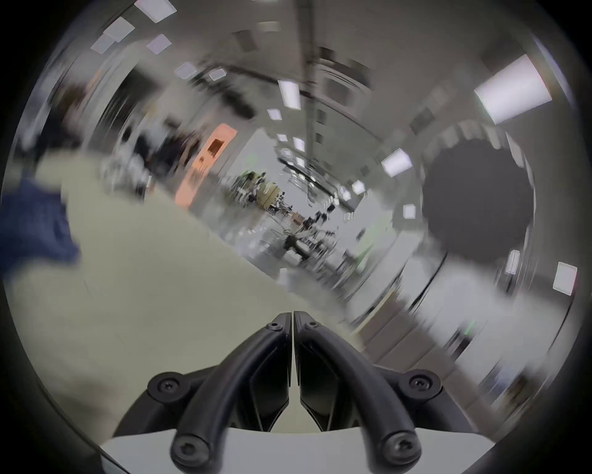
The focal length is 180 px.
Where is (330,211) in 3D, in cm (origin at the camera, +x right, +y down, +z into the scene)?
(81.7, -63.1, 412.9)

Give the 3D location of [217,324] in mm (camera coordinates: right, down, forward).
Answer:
(-220, 240, 417)

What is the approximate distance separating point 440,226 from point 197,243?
1.39 metres

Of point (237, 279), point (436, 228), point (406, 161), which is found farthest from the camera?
point (406, 161)

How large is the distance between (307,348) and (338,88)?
375.7 centimetres

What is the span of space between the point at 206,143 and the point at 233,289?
7122 millimetres

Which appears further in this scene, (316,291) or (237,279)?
(316,291)

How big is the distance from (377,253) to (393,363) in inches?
132.99

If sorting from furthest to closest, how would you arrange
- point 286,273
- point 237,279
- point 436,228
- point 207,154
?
point 207,154 → point 286,273 → point 436,228 → point 237,279

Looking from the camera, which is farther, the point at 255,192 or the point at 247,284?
the point at 255,192

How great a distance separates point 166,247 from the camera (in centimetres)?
51.9

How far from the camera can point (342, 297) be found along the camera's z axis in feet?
11.70

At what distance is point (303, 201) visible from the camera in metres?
6.95

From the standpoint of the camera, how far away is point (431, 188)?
0.86m

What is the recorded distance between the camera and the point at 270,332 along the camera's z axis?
3.08 inches

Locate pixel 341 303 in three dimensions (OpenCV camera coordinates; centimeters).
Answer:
(92.1, 133.7, 332.2)

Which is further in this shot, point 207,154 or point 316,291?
point 207,154

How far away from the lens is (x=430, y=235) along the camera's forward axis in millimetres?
953

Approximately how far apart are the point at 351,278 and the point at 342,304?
2.709ft

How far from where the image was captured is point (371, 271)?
3.27m

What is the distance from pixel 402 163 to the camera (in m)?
3.53

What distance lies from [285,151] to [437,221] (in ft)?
21.54

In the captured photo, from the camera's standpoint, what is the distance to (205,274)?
575 millimetres
